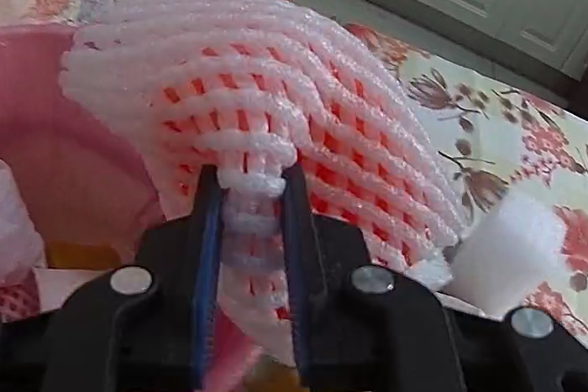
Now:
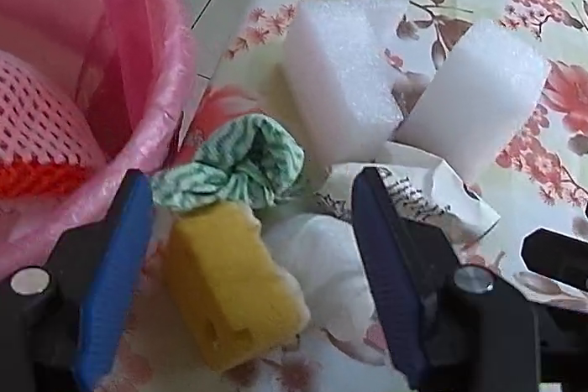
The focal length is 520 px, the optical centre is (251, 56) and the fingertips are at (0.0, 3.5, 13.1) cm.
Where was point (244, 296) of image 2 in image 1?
out of view
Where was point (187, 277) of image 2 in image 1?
out of view
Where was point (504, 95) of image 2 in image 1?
[530, 258]
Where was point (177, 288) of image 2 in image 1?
out of view
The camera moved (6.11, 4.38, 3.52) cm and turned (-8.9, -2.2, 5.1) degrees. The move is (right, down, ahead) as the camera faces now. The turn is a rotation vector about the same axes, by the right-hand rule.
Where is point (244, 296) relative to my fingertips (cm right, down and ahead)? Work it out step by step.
In image 1: out of view, so can't triangulate
Estimated depth ≈ 15.1 cm
Right of the camera ≈ -0.2 cm
Down from the camera ≈ 7.6 cm
From the fingertips = (right, down, depth) − fingertips = (-0.2, 7.6, 15.1) − (0.0, 3.5, 13.1) = (-0.2, 4.1, 2.0) cm
Between the fingers? no
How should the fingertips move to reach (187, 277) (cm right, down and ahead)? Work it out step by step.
In image 1: out of view, so can't triangulate
Estimated depth ≈ 16.8 cm
Right of the camera ≈ -2.2 cm
Down from the camera ≈ 7.7 cm
From the fingertips = (right, down, depth) − fingertips = (-2.2, 7.7, 16.8) − (0.0, 3.5, 13.1) = (-2.2, 4.2, 3.7) cm
Between the fingers? no
